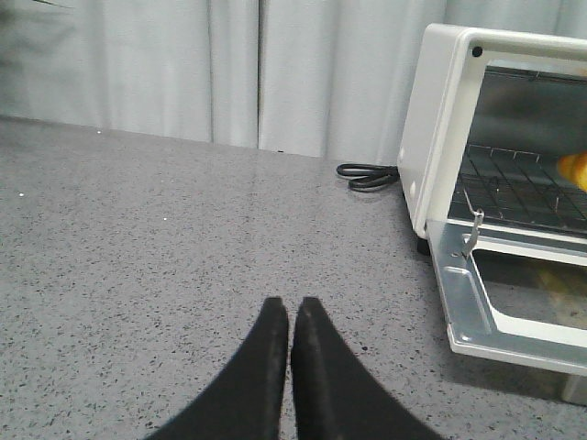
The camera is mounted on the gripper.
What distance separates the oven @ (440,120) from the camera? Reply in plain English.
37.2 cm or so.
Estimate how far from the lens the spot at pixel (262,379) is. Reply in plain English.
About 7.5 cm.
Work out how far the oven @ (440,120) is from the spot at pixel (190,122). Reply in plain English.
42.7 cm or so.
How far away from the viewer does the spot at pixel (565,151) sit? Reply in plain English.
53.3 cm or so.
